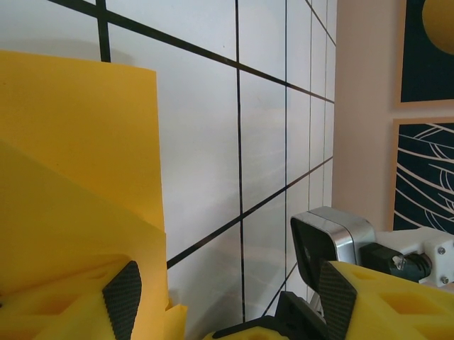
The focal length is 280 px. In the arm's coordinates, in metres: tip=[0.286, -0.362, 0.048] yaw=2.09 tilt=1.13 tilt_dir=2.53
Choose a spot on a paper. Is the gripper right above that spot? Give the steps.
Paper: pixel (70, 176)
Going straight down, the gripper lands at: (154, 256)
Offset right in the image ≈ -0.033 m
Offset up in the image ≈ 0.034 m
Image right, in the arm's axes = (cos(yaw), sin(yaw)) = (cos(2.09), sin(2.09)) = (-0.496, 0.868)
Image up, in the arm's axes = (-sin(yaw), cos(yaw)) = (-0.868, -0.496)
Move = offset right * image right + offset up * image up = -0.033 * (-0.496, 0.868) + 0.034 * (-0.868, -0.496) = (-0.013, -0.046) m
New position = tip + move = (0.286, -0.362) + (-0.013, -0.046) = (0.273, -0.408) m
Distance to move = sqrt((-0.013)^2 + (-0.046)^2) = 0.048 m
Lined up (within 0.02 m)? 0.048 >= 0.02, so no
